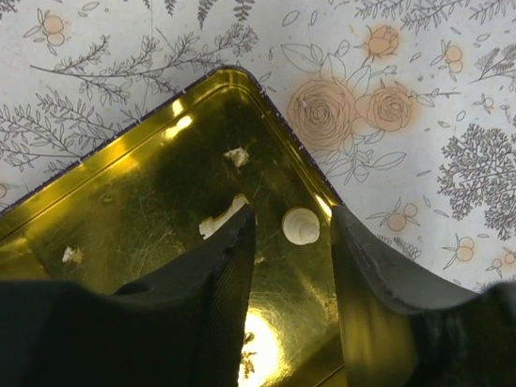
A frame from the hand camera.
Input: Does the yellow tray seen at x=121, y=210 sit on the left-hand side of the gripper in this picture? (Y/N)
Output: Y
Input: How far does the arm still need to advance before the fingertips are even with the yellow tray (centimeters)? Just the number.
Output: 3.9
